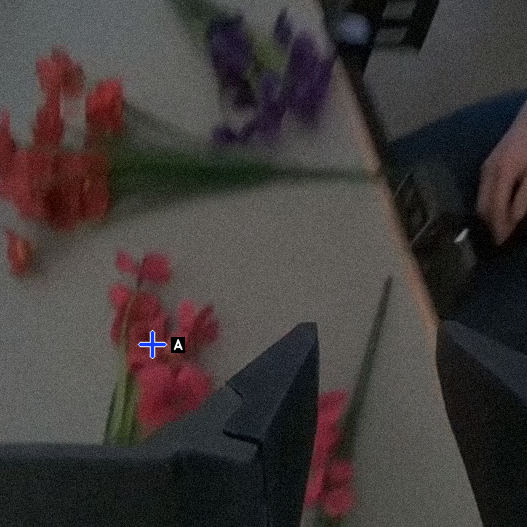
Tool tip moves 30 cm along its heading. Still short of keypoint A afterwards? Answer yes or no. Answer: No.
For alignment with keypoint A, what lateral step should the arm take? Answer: Left: 11.6 cm.
